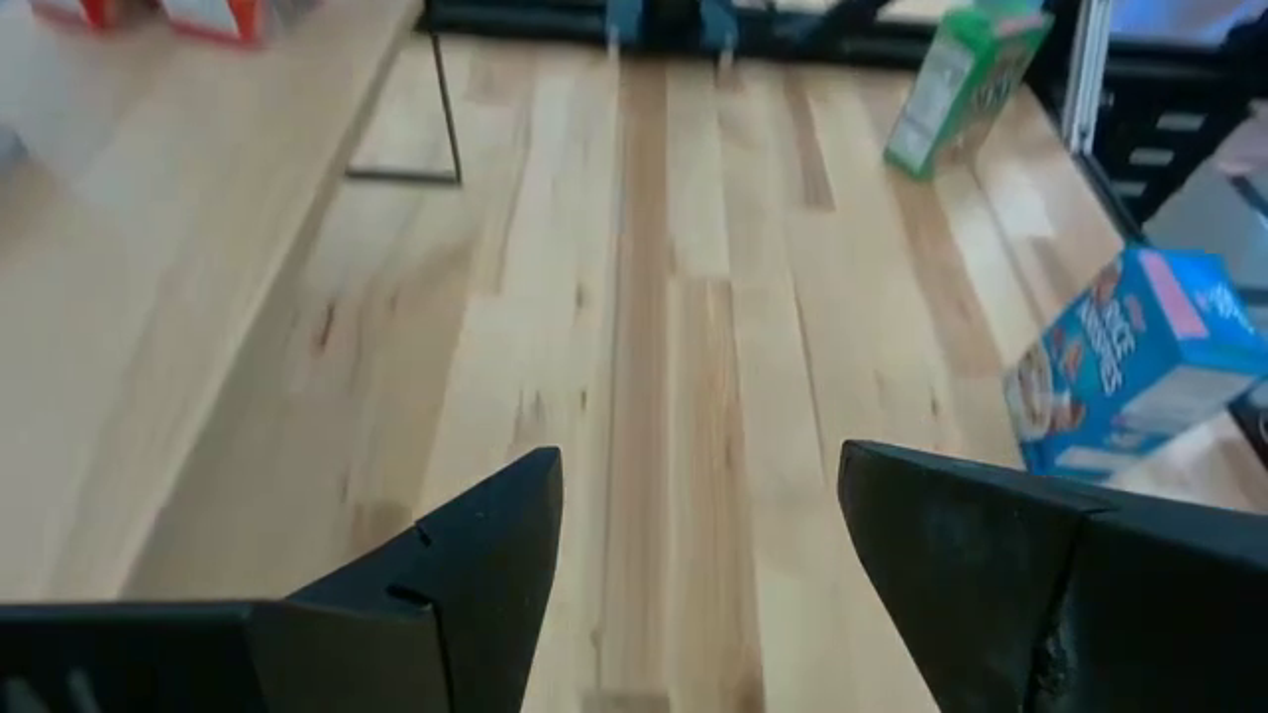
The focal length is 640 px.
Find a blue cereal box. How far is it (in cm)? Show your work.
Location: (1152, 353)
Endpoints: (1082, 295), (1170, 439)
Apparent size = sqrt((1170 - 1082)**2 + (439 - 295)**2) = 169 px
Actual size ~ 8.3 cm
Distance from the camera = focal length * actual size / apparent size = 640 * 8.3 / 169 = 31.4 cm
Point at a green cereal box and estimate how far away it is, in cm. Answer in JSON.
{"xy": [987, 38], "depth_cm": 44.3}
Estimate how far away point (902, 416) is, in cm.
39.2
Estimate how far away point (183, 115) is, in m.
0.273
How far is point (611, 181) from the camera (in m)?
0.503
